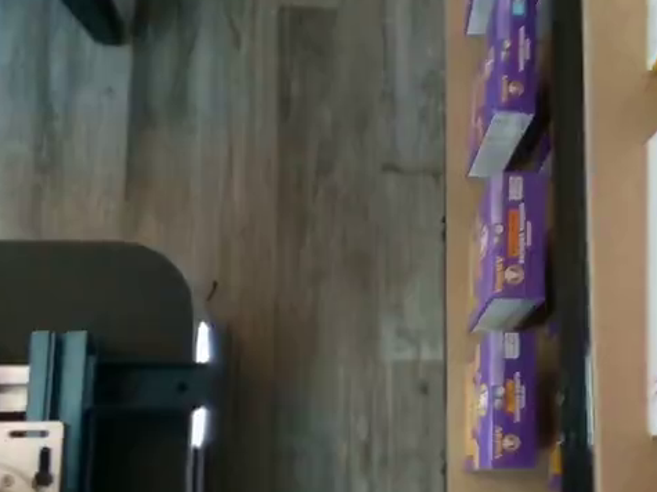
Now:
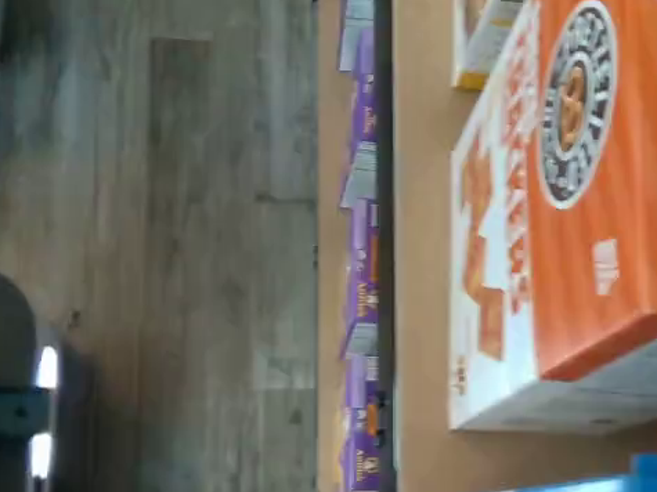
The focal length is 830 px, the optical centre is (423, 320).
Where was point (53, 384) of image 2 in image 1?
[207, 359]
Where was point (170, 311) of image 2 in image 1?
[302, 282]
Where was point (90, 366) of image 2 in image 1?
[229, 334]
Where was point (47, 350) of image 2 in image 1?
[202, 326]
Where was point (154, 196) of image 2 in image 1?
[284, 168]
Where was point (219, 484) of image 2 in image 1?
[351, 451]
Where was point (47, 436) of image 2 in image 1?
[204, 408]
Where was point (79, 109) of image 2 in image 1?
[212, 82]
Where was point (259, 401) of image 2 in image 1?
[388, 371]
